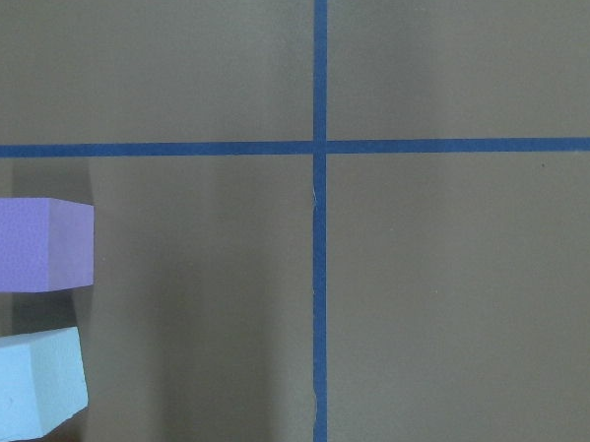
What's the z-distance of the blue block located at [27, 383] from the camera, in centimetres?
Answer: 28.4 cm
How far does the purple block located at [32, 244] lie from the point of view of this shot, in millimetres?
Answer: 289 mm
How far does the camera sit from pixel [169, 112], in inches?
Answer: 13.8 in
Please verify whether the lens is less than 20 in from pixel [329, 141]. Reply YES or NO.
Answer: YES
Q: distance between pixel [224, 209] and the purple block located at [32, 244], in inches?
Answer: 5.1 in
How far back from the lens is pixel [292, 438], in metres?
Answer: 0.338 m
